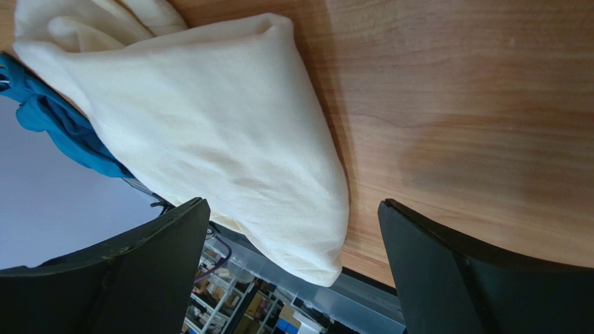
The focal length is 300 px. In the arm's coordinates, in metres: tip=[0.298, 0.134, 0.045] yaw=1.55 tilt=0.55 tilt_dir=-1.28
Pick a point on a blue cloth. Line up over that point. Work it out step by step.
Blue cloth: pixel (46, 114)
Spot straight below the gripper: (309, 173)
Error right in the picture ≈ -0.398 m
Error up in the picture ≈ -0.173 m (measured in the arm's xy plane; from this camera angle, the point appears above the landing spot)
Picture right, in the arm's axes = (cos(yaw), sin(yaw)) = (cos(1.55), sin(1.55)) = (0.021, 1.000)
Picture up, in the arm's axes = (-sin(yaw), cos(yaw)) = (-1.000, 0.021)
Move = error right × picture right + error up × picture up = -0.398 × (0.021, 1.000) + (-0.173) × (-1.000, 0.021) = (0.165, -0.402) m
Target = tip + move = (0.298, 0.134) + (0.165, -0.402) = (0.463, -0.268) m
Length of the move = √(0.165² + (-0.402)²) = 0.435 m
Lined up already (within 0.02 m)? 0.435 ≥ 0.02, so no
